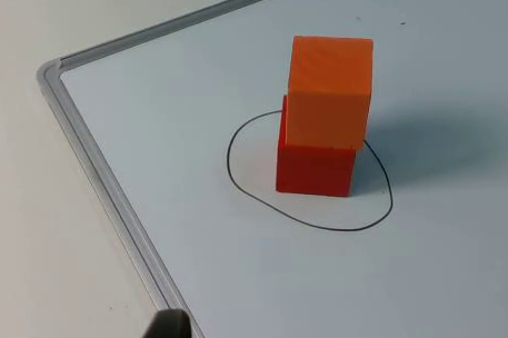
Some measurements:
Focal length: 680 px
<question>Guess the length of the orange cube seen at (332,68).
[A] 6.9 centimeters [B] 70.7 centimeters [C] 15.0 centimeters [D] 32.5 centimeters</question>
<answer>[A] 6.9 centimeters</answer>
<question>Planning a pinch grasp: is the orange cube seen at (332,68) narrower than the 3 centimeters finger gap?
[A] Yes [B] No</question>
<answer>[B] No</answer>
